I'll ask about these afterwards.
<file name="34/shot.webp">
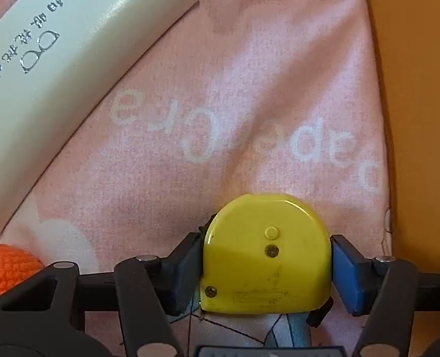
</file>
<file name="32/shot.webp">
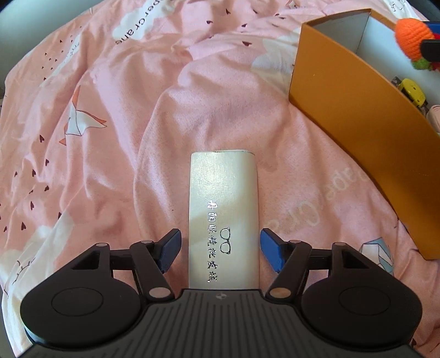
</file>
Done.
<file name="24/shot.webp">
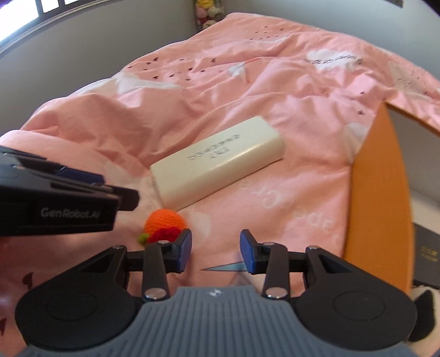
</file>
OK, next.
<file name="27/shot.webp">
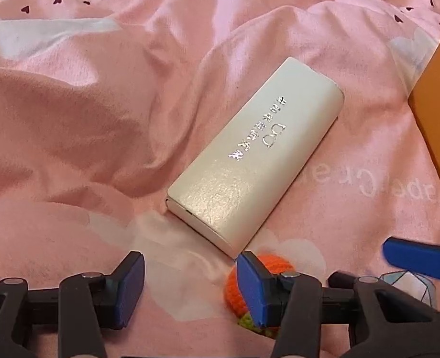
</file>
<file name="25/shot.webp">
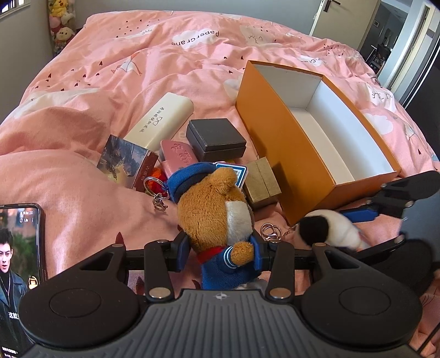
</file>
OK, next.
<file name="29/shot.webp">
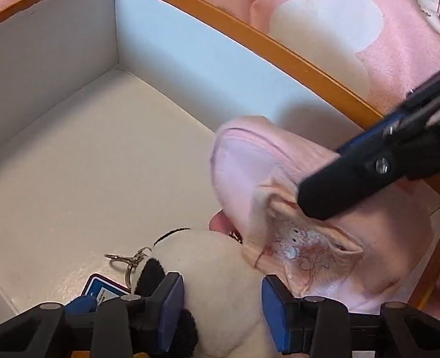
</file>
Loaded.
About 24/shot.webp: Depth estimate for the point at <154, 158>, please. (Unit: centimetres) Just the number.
25.7

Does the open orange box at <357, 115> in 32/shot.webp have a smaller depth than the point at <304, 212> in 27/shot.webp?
Yes.

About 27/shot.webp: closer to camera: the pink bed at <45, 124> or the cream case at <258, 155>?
pink bed

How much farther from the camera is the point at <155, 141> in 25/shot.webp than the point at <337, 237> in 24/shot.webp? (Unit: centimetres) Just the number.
11.9

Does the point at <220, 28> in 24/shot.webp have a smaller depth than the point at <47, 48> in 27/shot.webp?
No.

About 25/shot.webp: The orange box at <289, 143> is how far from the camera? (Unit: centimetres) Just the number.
27.1

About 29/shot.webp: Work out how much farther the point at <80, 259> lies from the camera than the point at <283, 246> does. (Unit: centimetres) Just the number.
7.2

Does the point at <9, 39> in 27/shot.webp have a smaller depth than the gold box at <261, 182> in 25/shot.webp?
Yes.

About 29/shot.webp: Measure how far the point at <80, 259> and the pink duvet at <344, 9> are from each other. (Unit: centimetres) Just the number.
27.5

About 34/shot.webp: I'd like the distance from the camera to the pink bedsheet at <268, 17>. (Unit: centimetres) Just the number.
17.5

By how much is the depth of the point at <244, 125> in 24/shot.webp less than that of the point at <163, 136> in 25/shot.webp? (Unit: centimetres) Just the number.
6.6

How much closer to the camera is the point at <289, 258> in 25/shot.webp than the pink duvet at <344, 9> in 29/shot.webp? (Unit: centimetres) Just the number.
18.0

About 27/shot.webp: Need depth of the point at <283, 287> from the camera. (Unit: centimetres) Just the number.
10.9

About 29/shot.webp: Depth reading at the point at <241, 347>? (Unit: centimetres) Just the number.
15.4

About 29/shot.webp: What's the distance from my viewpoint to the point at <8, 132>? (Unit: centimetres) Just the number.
27.1

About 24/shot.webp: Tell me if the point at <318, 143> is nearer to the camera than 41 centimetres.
Yes.

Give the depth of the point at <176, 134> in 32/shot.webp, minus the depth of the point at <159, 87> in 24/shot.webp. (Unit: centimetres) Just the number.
-8.0

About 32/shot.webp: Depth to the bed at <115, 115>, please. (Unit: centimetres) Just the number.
22.8

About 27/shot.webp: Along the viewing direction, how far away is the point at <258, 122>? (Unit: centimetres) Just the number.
24.6

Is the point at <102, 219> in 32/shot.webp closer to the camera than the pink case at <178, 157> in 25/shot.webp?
Yes.

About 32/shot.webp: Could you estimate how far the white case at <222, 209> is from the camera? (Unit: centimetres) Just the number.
16.3

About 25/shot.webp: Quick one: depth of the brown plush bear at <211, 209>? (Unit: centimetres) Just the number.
12.6

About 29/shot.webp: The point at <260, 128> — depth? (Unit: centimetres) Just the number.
16.7

